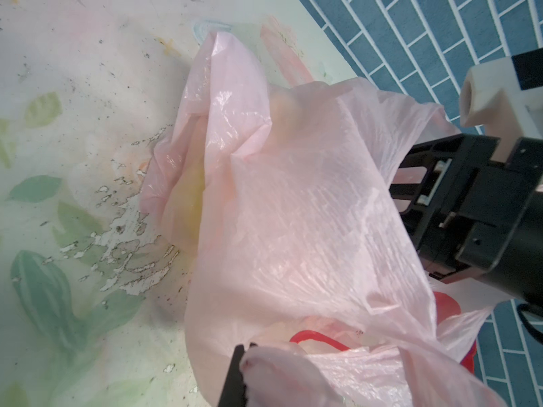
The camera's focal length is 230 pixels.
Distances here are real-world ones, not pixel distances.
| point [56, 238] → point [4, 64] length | 116 mm |
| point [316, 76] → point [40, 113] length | 417 mm |
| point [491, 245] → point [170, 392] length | 206 mm |
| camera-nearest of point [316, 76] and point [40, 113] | point [40, 113] |
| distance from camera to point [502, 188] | 124 mm |
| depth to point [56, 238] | 131 mm |
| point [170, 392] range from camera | 148 mm |
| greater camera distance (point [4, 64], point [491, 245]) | point [4, 64] |
